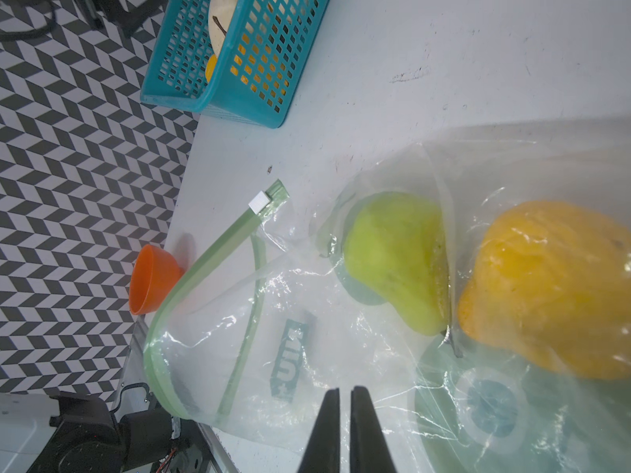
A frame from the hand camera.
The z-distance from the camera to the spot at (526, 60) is 0.174 m.
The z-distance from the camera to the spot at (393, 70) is 0.247 m.
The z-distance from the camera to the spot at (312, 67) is 0.332 m.
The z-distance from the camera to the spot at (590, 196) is 0.138 m.
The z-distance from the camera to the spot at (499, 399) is 0.132 m.
